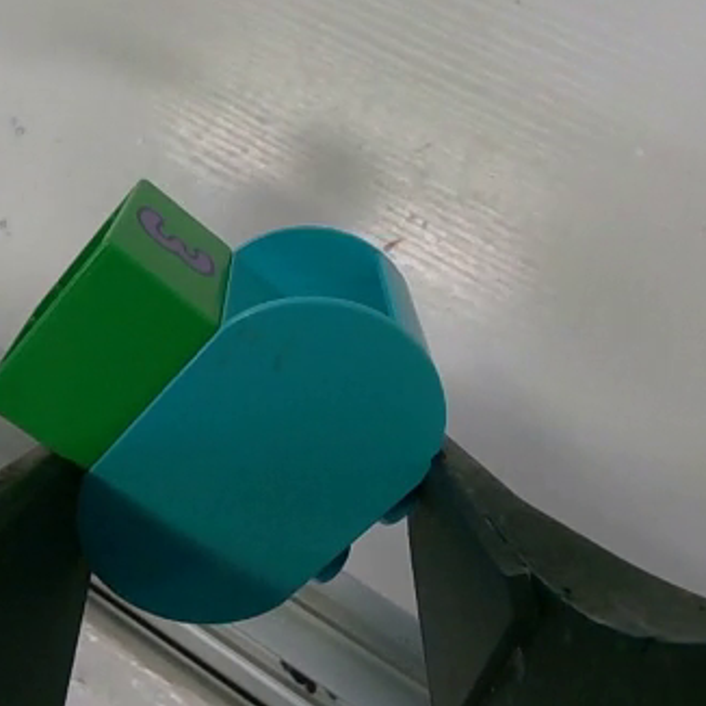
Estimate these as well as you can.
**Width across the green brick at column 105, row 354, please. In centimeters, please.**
2.0 centimeters

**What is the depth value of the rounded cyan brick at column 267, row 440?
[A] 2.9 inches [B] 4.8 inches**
B

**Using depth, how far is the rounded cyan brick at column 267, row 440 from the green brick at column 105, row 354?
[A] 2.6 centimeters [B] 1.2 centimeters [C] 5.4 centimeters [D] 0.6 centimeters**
A

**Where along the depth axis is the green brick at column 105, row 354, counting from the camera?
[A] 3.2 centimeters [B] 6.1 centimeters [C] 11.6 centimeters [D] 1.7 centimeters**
C

